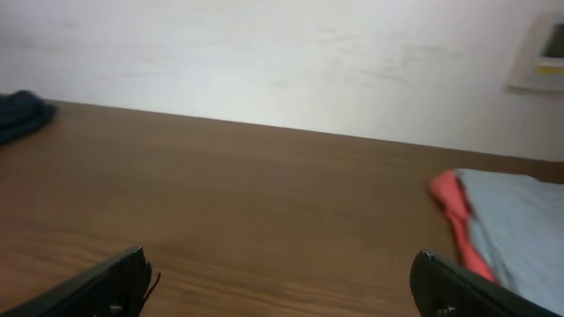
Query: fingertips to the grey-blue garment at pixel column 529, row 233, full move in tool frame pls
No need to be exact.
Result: 12 inches to the right, 6 inches down, 8 inches forward
